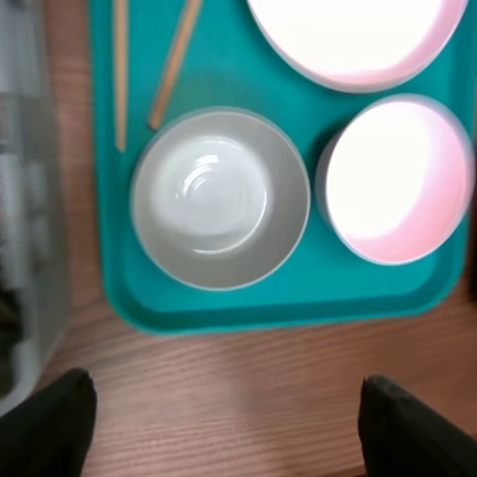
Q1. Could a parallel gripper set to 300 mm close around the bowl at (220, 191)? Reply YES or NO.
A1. YES

